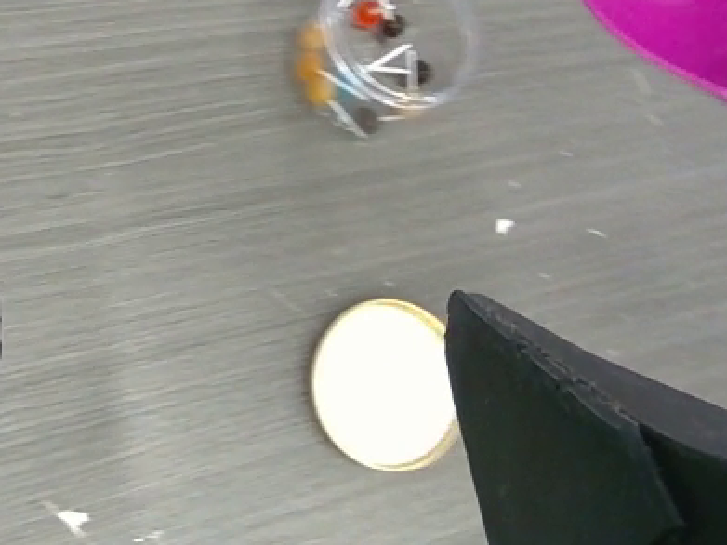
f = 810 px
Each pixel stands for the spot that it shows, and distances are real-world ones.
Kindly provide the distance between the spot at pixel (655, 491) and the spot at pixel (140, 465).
~32.3 cm

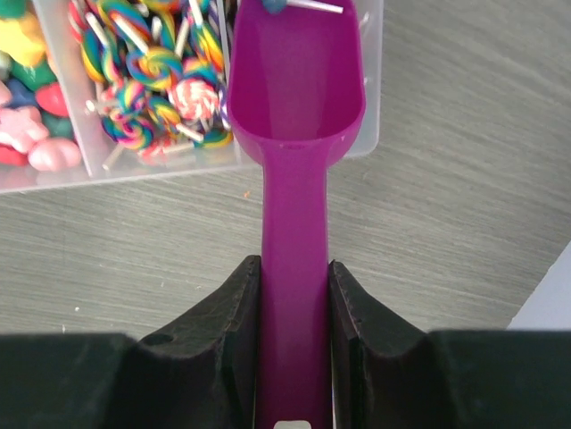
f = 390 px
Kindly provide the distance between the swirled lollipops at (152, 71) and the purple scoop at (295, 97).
~9.0 cm

